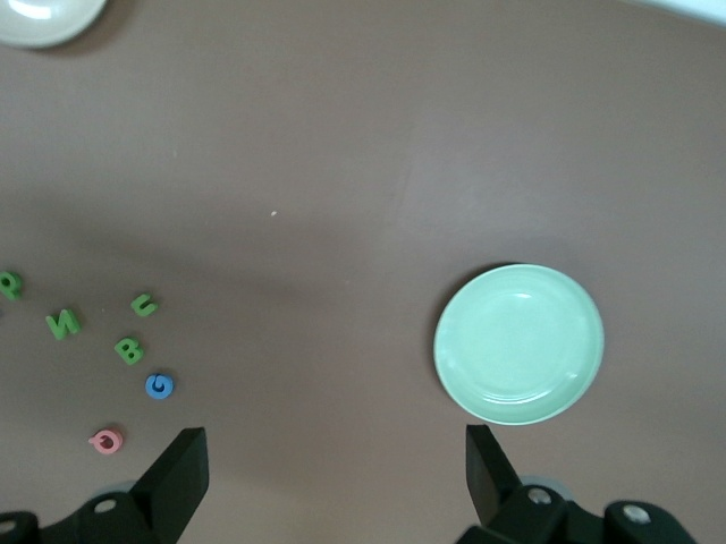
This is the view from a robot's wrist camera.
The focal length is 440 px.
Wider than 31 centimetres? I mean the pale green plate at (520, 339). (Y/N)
N
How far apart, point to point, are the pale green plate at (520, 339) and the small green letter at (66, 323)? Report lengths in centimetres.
55.4
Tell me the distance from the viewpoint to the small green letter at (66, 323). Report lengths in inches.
20.9
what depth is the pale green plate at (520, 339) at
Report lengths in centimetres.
53.4
